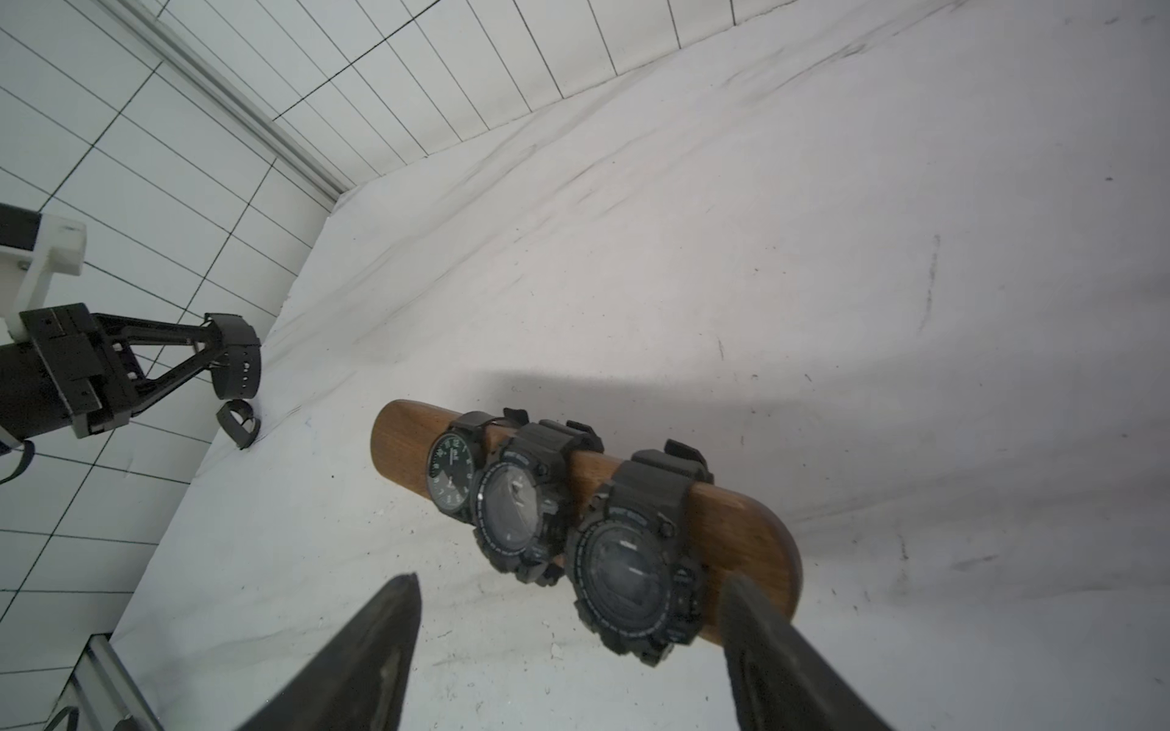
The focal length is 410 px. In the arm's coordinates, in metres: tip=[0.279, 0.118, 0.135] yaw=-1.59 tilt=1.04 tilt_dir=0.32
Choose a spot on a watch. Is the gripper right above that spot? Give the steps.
Watch: pixel (635, 572)
Spot straight below the gripper: (699, 598)
Offset right in the image ≈ 0.003 m
Offset up in the image ≈ 0.007 m
Image right, in the arm's axes = (cos(yaw), sin(yaw)) = (cos(-1.59), sin(-1.59)) = (-0.019, -1.000)
Image up, in the arm's axes = (-sin(yaw), cos(yaw)) = (1.000, -0.019)
Move = offset right × image right + offset up × image up = 0.003 × (-0.019, -1.000) + 0.007 × (1.000, -0.019) = (0.007, -0.003) m
New position = tip + move = (0.279, 0.118) + (0.007, -0.003) = (0.286, 0.115) m
Length of the move = √(0.007² + (-0.003)²) = 0.008 m
Lined up (within 0.02 m)? 0.008 < 0.02, so yes
